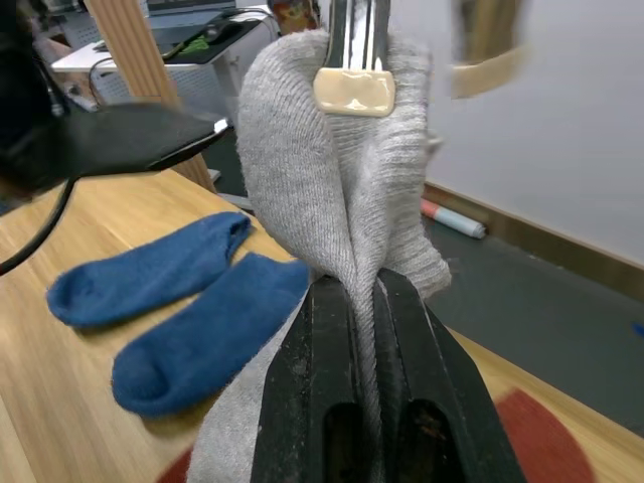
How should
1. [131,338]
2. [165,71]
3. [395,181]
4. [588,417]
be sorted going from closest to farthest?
[395,181], [588,417], [131,338], [165,71]

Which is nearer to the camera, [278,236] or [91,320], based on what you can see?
[278,236]

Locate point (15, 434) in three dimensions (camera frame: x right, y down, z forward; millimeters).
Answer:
(-208, 137, 263)

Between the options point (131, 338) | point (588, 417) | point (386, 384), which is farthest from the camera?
point (131, 338)

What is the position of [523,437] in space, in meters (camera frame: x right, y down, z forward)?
(0.109, 0.108, 0.204)

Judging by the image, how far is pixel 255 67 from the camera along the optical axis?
0.343 ft

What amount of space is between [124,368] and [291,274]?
0.435 feet

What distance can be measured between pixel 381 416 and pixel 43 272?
427 mm

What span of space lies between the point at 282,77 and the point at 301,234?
0.041 meters

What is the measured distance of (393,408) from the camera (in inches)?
2.48

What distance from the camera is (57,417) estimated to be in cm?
26.8

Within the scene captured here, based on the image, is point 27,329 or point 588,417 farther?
point 27,329

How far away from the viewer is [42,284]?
0.371m

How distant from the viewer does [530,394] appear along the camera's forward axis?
22.2 centimetres

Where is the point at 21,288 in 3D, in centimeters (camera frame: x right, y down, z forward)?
(-28.8, 5.2, 37.1)

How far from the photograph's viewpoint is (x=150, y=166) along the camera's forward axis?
12.3cm

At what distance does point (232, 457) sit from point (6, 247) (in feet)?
1.638

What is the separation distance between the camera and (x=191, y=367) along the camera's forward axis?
25.9 cm

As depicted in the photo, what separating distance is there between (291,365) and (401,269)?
0.161ft

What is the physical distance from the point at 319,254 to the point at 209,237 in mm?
278

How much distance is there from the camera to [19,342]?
326mm

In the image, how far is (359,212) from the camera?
0.097 meters

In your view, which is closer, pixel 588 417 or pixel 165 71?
pixel 588 417
